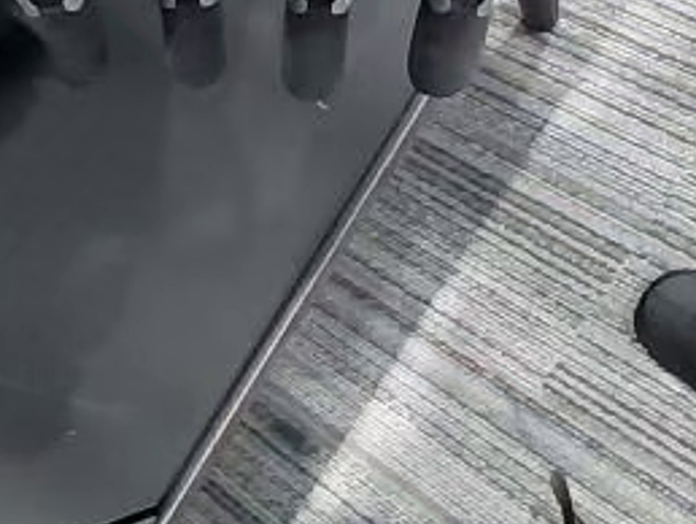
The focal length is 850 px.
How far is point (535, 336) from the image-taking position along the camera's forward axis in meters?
0.592

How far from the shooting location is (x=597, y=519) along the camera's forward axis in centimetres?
56.5

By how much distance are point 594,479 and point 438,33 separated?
0.468 m

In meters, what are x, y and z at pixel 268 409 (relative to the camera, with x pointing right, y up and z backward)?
(-0.061, -0.109, -0.630)

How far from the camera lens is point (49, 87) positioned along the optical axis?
0.581 ft

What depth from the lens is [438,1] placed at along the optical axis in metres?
0.150

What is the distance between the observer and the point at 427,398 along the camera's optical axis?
60.2cm

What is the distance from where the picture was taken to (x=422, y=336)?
611mm

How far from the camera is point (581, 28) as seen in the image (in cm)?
62.1

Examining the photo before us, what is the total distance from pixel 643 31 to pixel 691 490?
0.303 meters

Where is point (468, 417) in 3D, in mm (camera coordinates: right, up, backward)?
(79, -106, -594)

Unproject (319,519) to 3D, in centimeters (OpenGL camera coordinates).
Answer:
(-2.2, -18.3, -60.6)

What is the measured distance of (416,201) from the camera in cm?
62.8

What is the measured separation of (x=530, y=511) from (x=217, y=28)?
1.596ft

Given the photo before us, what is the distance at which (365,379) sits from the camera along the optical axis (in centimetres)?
61.6
